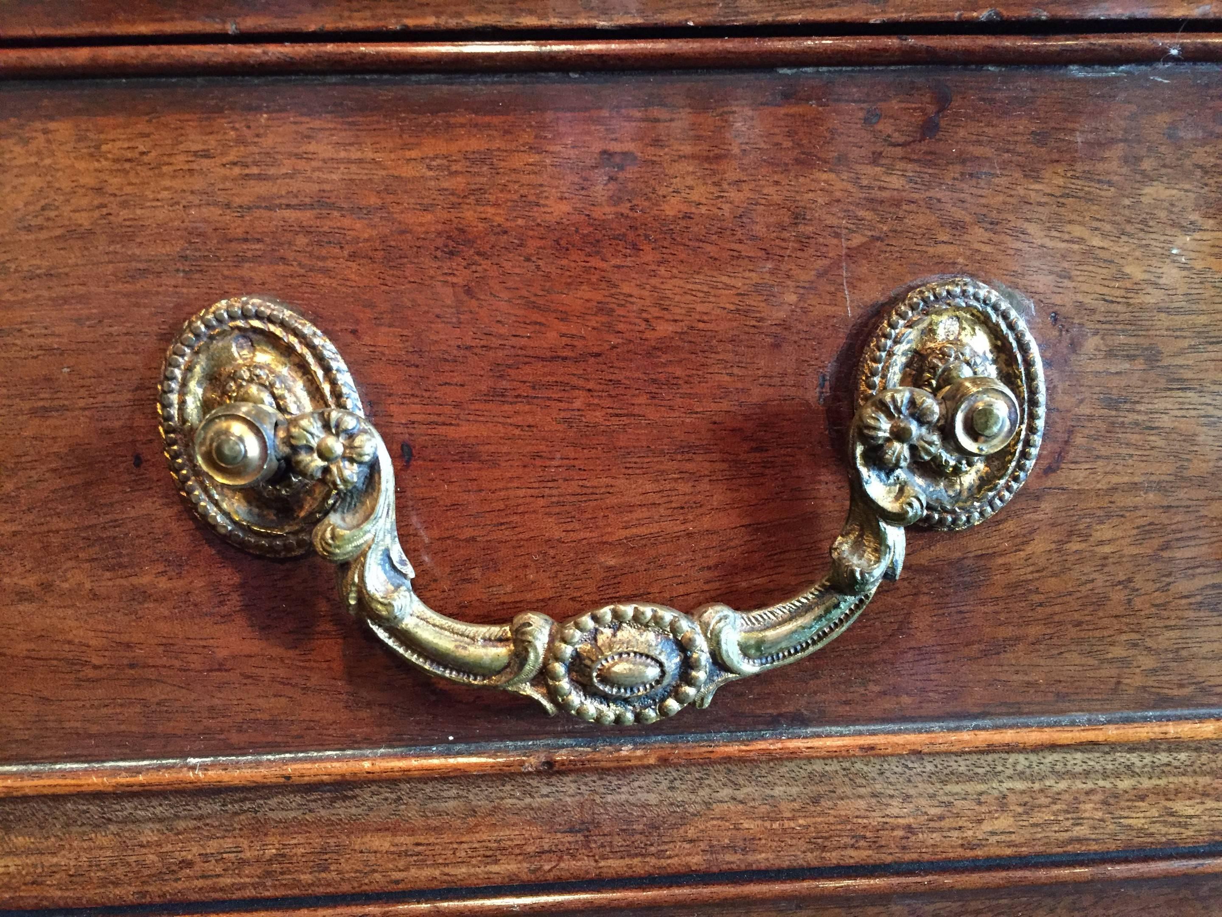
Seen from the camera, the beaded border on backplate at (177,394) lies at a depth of 173 mm.
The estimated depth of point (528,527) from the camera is 183 mm.
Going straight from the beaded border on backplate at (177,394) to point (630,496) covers 72 mm.
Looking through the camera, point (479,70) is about 169 mm away.
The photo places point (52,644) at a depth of 184 mm.
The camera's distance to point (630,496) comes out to 183 mm.
